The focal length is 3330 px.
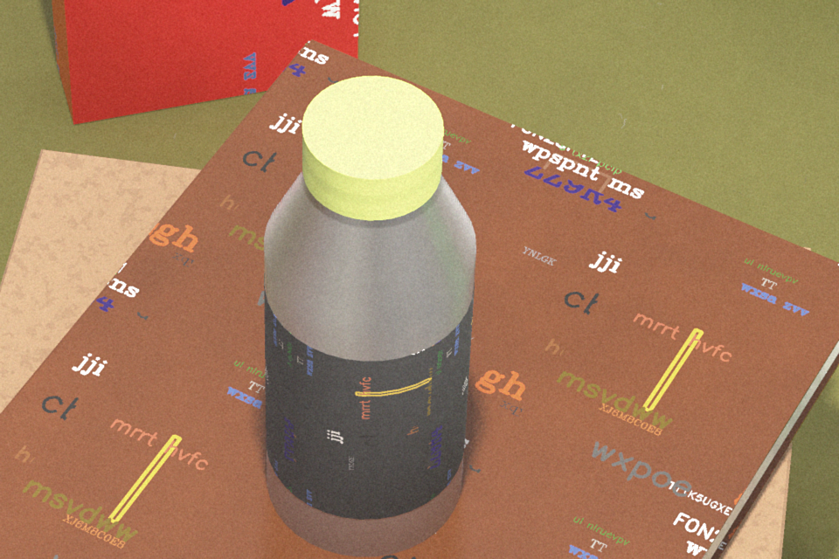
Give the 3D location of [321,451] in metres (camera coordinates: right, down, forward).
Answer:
(-0.022, 0.039, 0.759)

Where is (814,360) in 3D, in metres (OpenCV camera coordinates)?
(0.098, 0.020, 0.829)

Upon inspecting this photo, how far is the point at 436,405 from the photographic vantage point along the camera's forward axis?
75.2cm

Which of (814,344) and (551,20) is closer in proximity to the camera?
(814,344)

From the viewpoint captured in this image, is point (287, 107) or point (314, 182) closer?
point (314, 182)

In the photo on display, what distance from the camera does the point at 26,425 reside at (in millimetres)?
809

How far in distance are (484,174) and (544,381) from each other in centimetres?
7.0

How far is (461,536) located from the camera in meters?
0.791

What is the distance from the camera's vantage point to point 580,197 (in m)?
0.862

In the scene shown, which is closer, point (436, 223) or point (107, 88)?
point (436, 223)

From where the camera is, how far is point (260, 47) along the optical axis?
1.016 metres

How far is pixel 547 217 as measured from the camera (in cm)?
85.7

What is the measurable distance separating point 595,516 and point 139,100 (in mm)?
281

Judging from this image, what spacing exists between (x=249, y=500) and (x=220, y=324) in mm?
55

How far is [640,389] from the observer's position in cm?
82.1

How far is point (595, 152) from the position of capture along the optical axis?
1.020 meters

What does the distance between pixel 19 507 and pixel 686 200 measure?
19.3 cm
